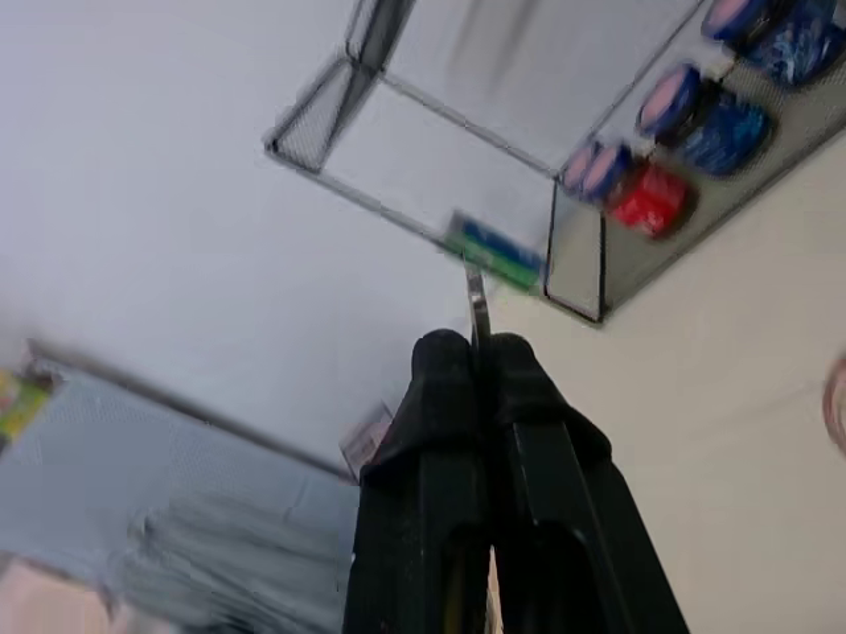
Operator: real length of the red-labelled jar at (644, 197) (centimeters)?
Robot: 8.5 cm
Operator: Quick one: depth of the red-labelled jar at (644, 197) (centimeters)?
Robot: 42.0 cm
